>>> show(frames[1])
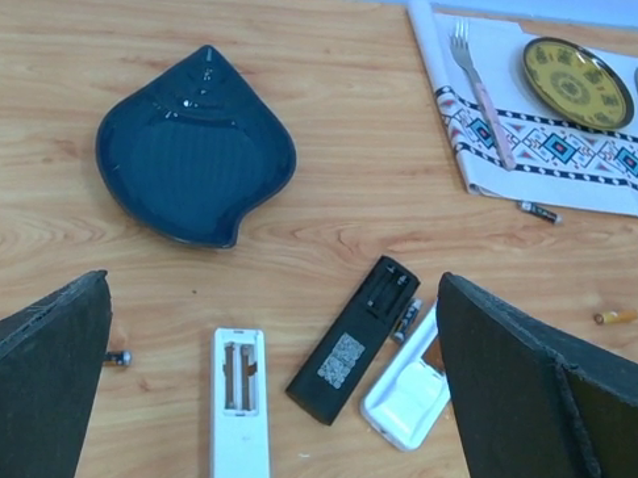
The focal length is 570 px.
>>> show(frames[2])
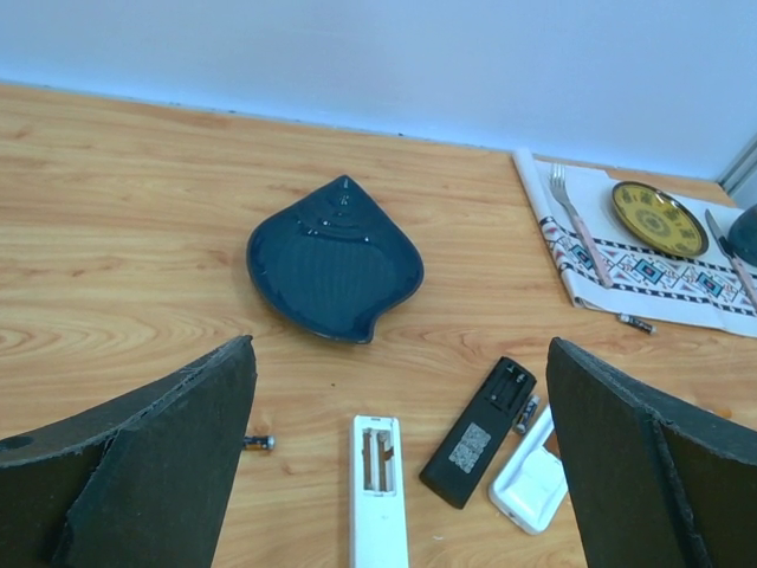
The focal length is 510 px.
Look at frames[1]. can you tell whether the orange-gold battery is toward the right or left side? Right
